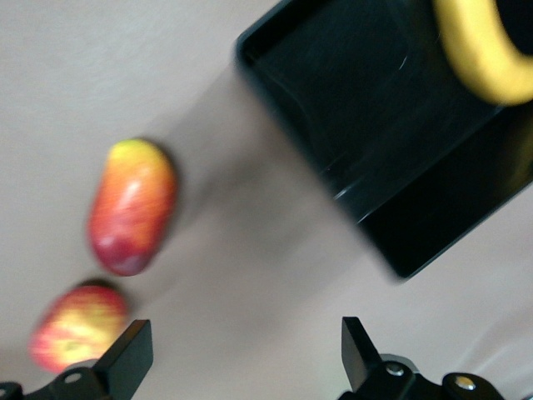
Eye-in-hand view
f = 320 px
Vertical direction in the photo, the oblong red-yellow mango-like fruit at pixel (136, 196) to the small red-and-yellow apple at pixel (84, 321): down.
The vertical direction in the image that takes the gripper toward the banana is up.
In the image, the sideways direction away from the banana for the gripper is left.
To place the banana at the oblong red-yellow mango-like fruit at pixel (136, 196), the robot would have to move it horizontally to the left in the image.
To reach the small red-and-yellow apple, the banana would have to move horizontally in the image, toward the left.
